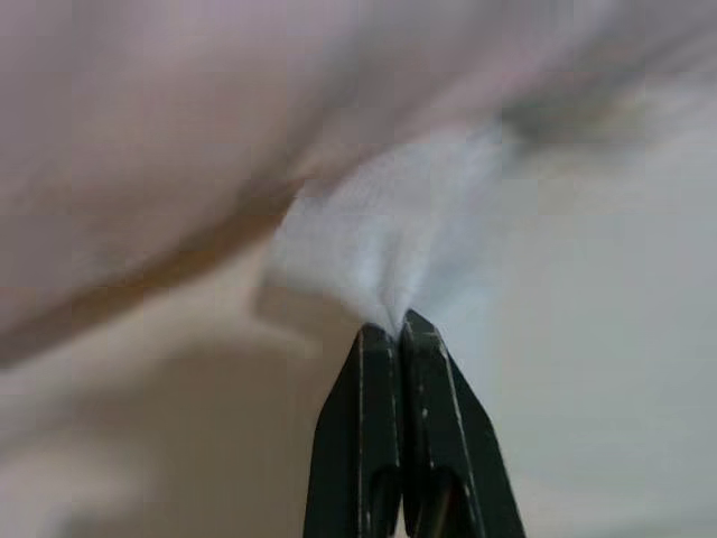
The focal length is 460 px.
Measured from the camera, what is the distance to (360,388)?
0.248 ft

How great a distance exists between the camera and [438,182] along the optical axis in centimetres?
11.2

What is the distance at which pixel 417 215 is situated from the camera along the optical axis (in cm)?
10.9

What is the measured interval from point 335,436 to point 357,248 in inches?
1.71

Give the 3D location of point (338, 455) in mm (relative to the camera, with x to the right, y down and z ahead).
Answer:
(-3, 27, 67)

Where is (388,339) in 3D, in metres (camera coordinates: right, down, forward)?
(0.005, 0.013, 0.085)

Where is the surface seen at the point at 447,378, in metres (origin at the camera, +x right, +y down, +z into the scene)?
(0.014, 0.018, 0.076)

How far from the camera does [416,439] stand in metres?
0.07

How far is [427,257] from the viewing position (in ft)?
0.36

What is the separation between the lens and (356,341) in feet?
0.27

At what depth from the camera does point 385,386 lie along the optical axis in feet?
0.25

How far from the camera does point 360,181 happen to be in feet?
0.35

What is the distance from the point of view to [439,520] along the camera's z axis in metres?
0.07
